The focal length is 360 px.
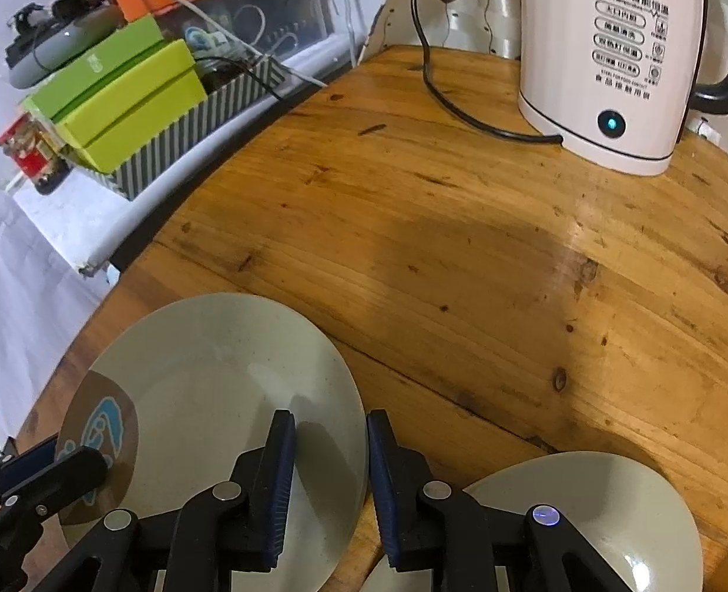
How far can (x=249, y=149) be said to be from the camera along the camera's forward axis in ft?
0.91

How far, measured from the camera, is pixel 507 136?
8.98 inches

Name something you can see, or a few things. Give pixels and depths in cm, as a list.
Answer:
- round wood table (473, 257): 18.0 cm

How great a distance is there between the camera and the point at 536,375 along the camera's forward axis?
5.57 inches

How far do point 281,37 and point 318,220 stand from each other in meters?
0.36

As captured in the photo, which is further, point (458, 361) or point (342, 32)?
point (342, 32)

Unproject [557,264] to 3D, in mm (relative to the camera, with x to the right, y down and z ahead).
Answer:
(102, -18, 170)

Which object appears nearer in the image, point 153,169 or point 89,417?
point 89,417

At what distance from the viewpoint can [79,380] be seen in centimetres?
17.9

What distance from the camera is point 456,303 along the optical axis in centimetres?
16.7

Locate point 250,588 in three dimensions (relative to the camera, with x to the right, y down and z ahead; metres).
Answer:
(-0.037, 0.100, 0.089)

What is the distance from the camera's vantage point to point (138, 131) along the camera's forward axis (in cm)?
28.6

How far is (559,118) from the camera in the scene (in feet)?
0.69

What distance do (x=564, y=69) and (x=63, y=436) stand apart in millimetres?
363

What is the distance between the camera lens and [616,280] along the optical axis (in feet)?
0.52

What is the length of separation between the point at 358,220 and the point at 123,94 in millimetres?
276

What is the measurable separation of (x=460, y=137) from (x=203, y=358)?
223mm

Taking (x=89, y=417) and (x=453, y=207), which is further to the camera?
(x=453, y=207)
